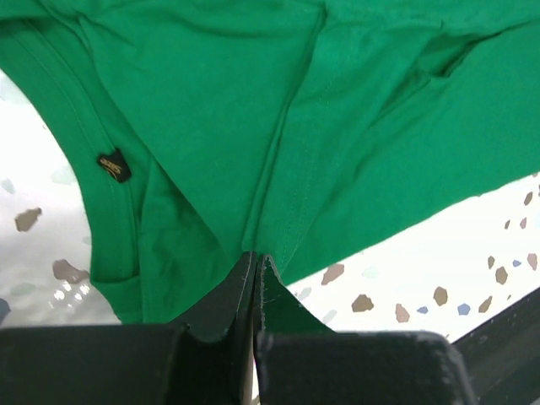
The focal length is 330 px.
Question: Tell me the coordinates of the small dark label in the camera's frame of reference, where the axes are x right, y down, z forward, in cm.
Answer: (-8.7, -2.2, 17.7)

